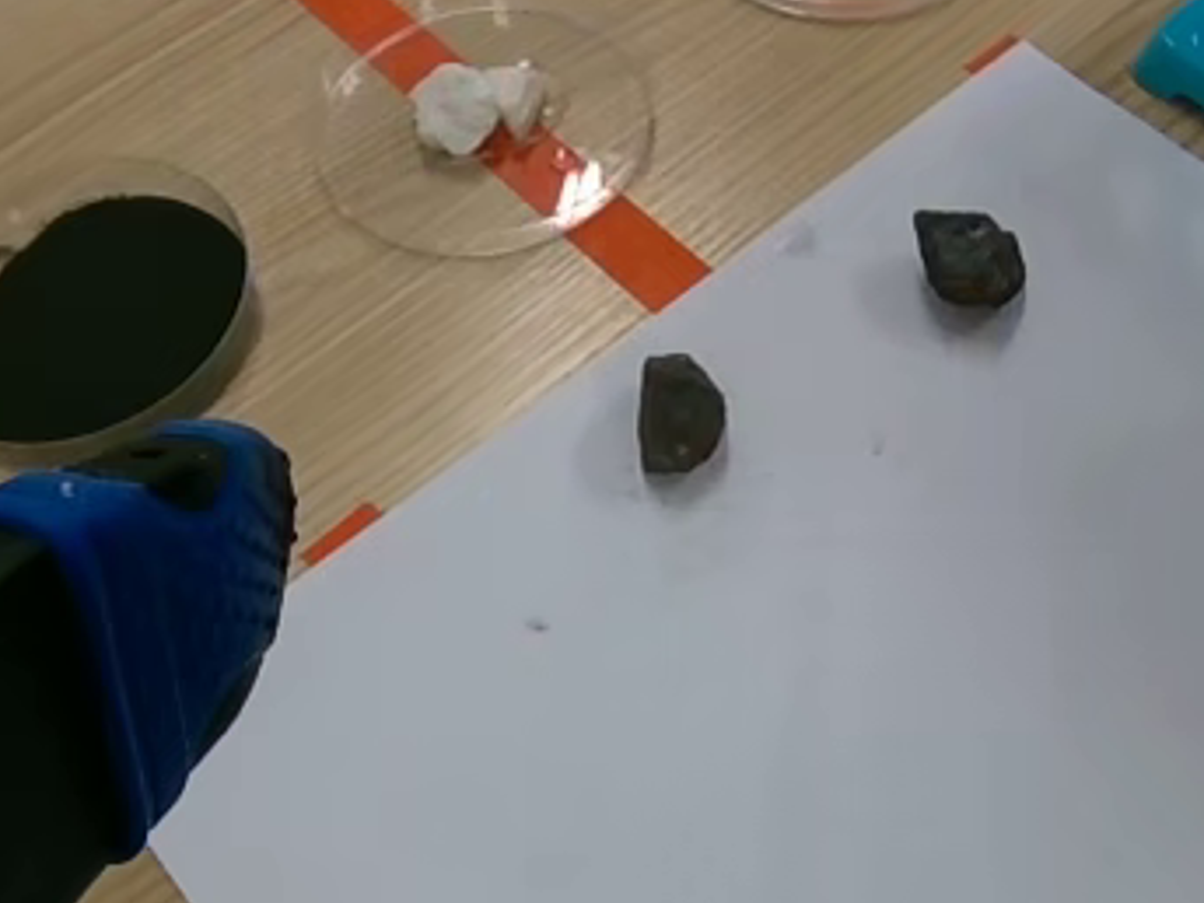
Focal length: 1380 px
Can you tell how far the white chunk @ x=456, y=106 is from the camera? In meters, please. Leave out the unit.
0.361
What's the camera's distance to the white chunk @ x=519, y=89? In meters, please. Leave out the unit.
0.363
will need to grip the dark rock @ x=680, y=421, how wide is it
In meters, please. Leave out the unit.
0.020
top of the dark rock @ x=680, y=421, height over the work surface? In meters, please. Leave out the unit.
0.018
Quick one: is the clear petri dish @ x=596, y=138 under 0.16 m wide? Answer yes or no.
Yes.
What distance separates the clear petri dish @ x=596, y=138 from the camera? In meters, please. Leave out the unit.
0.367
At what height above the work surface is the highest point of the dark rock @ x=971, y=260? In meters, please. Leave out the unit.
0.018
